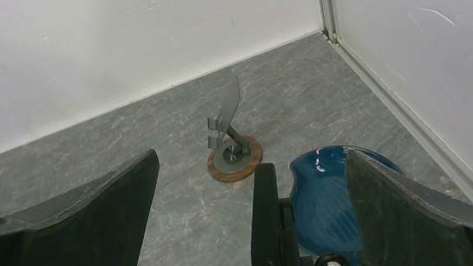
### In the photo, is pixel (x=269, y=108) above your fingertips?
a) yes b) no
a

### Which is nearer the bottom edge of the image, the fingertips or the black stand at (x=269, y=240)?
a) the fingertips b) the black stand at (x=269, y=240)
b

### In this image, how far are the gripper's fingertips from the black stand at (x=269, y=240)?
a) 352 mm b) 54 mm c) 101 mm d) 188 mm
b

